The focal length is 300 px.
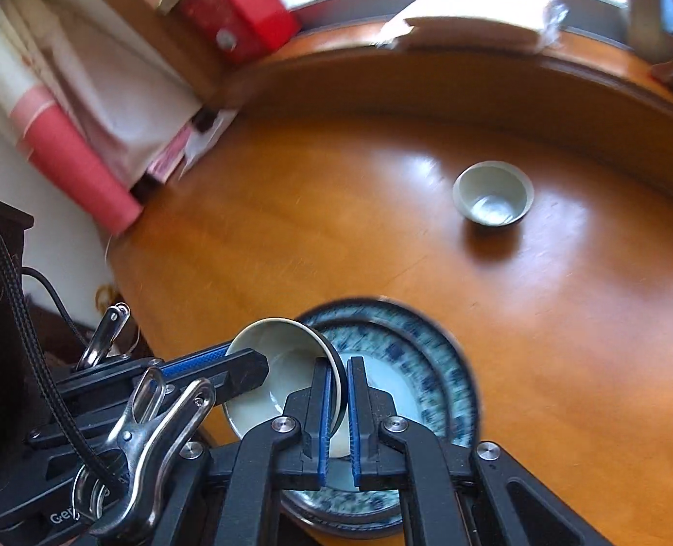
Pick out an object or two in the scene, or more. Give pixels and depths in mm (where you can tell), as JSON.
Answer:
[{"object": "small pale bowl", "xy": [287, 351], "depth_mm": 139}, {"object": "wooden table", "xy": [583, 327], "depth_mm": 154}, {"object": "red box", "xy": [239, 7]}]

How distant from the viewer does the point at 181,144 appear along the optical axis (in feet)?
1.81

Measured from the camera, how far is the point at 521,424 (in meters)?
0.15

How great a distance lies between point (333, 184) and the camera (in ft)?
1.03

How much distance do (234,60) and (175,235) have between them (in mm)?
338

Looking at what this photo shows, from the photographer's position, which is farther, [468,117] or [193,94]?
[193,94]

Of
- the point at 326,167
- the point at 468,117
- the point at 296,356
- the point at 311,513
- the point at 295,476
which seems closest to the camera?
the point at 295,476

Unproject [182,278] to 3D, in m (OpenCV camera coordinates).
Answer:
(-0.208, 0.005, 0.370)

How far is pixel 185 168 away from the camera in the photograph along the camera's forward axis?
0.53 meters

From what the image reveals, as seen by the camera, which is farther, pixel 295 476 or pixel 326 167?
pixel 326 167

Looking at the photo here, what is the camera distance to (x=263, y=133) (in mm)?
443

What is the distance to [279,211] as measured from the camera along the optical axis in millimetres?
334

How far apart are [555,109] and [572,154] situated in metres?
0.05

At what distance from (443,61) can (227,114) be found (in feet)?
1.52

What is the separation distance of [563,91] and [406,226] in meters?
0.20

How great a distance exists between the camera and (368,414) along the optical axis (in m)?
0.09

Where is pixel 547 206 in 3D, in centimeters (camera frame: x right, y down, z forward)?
(17.5, -5.7, 20.0)

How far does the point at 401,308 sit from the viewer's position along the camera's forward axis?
0.20m
